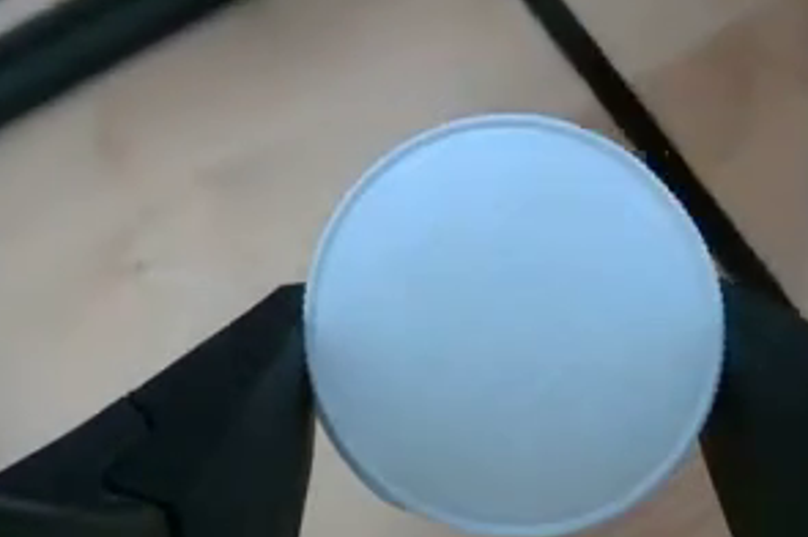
Find the depth of the white cap. [millimetres] 95 mm
check: width of the white cap < 20 mm? Write 1 for yes and 0 for no. 0
